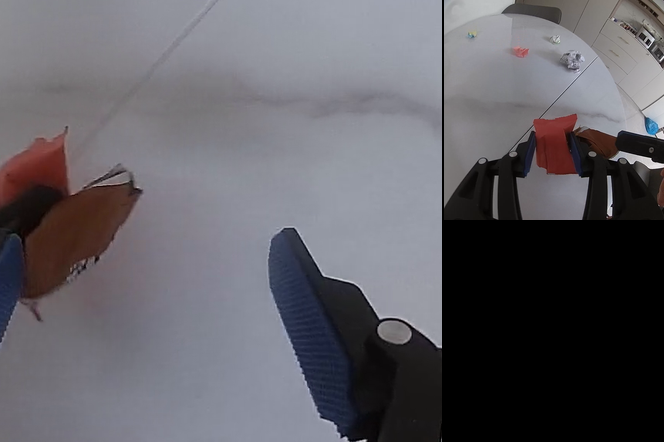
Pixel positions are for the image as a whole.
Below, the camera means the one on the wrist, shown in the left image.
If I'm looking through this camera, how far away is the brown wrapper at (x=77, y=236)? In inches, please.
Around 6.4in.
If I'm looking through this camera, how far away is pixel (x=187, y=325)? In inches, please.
Around 7.7in.
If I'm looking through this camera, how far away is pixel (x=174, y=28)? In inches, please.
Around 8.5in.
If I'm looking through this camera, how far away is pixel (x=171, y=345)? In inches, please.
Around 7.8in.
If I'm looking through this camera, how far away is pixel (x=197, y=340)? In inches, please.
Around 7.6in.
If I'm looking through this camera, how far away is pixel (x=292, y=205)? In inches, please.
Around 7.2in.
